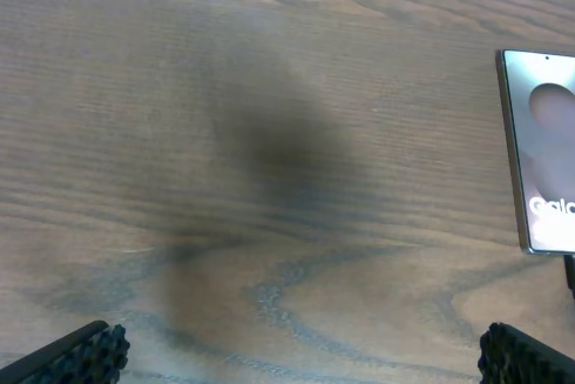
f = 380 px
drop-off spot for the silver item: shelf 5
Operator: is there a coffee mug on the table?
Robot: no, there's no coffee mug in view.
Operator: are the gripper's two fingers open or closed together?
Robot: they're open, with a wide gap between them.
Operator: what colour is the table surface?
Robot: brown
Operator: Would moving the gripper 0.1 metres in its pointing direction leave it still before the spot seen at (561, 152)? Yes or no?
Robot: yes
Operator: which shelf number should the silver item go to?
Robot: shelf 5
